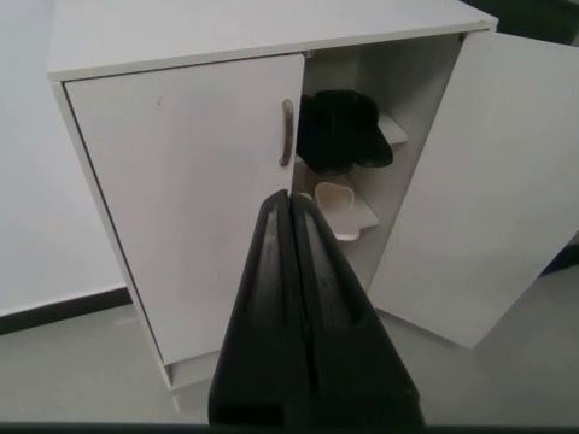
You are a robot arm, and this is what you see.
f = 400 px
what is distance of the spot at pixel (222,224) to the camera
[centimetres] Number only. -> 54.9
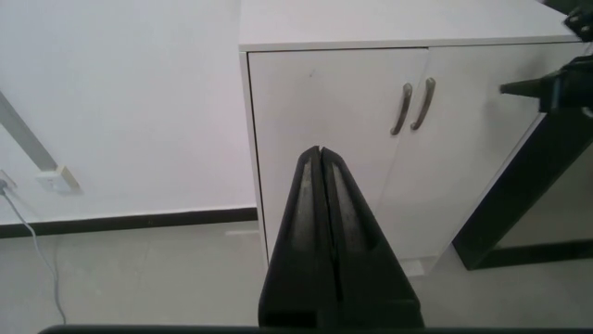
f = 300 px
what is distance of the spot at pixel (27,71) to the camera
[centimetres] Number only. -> 64.8
